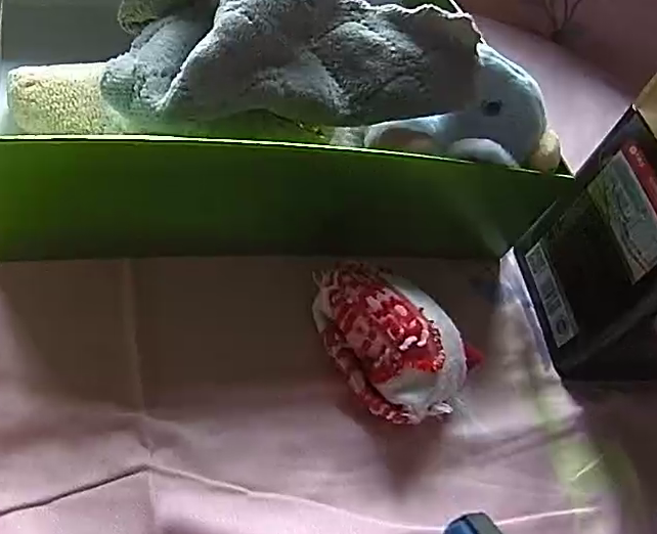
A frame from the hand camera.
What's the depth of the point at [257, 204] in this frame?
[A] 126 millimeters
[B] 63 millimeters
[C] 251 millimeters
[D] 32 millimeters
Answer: [C]
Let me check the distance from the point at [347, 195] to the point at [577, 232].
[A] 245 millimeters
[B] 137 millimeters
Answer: [B]
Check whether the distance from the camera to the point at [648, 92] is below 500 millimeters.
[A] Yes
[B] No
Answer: [A]
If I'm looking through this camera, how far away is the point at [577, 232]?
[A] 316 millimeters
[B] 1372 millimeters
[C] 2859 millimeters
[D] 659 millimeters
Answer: [A]
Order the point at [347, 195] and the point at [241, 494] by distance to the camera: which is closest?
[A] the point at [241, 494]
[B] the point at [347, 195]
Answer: [A]
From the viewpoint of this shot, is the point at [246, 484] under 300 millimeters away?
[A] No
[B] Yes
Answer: [B]
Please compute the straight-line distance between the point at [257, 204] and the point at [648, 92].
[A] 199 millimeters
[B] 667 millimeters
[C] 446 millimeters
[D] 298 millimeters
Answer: [A]
